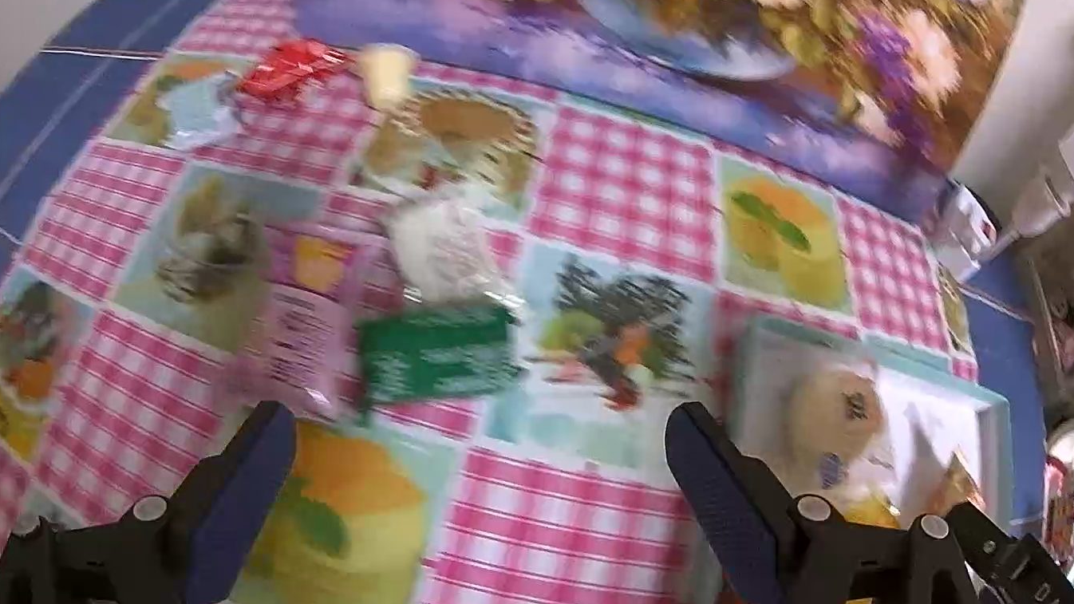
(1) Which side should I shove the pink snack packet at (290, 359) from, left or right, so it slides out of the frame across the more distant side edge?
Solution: Left.
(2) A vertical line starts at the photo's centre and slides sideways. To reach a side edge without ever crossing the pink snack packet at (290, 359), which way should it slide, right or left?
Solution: Right.
